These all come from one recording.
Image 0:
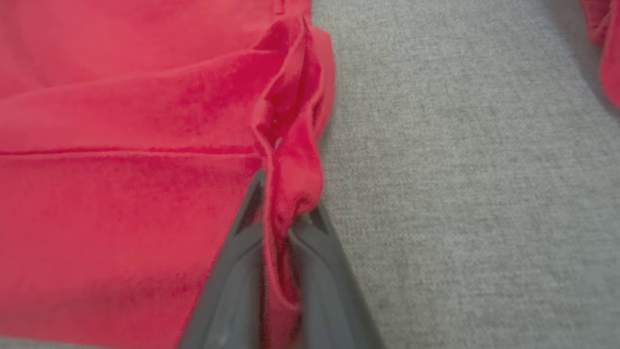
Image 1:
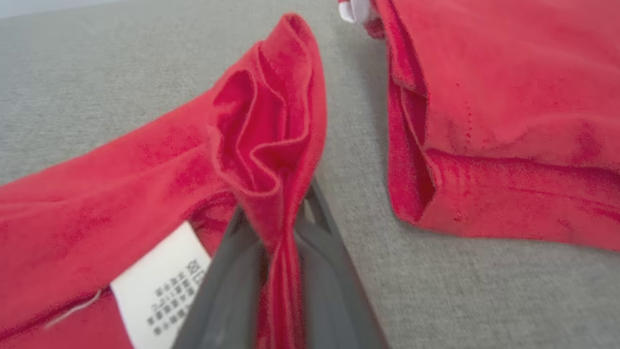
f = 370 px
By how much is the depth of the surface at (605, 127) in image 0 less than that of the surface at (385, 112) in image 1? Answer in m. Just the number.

0.063

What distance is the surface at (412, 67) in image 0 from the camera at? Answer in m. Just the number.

0.126

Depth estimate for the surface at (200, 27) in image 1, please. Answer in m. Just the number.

0.231

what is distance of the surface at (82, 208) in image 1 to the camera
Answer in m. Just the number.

0.119

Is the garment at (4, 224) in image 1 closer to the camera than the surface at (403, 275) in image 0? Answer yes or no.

no

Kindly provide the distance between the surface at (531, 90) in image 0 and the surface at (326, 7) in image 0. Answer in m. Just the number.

0.084

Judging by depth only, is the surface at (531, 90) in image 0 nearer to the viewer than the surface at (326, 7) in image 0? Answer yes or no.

yes

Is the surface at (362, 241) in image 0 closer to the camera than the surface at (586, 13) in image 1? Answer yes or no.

yes

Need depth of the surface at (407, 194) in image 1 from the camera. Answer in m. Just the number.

0.136

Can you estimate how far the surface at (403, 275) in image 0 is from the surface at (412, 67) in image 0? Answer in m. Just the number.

0.071

